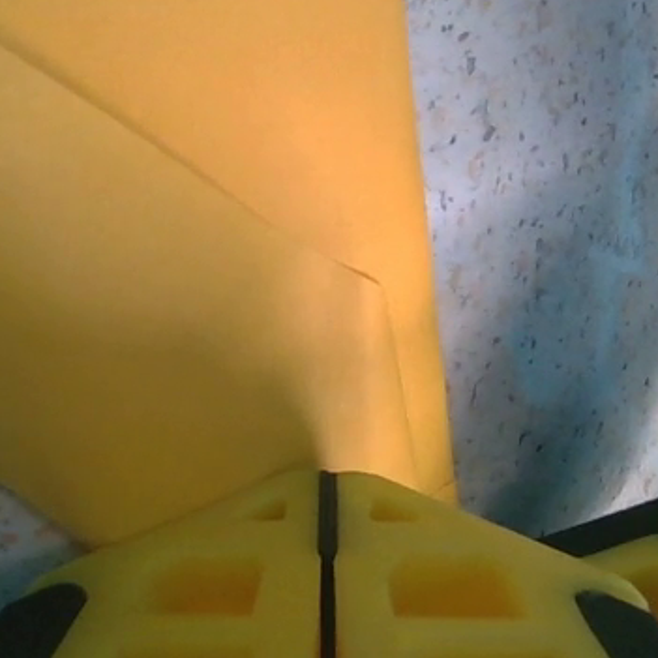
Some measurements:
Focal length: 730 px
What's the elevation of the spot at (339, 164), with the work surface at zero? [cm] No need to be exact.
0 cm

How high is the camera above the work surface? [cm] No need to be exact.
6 cm

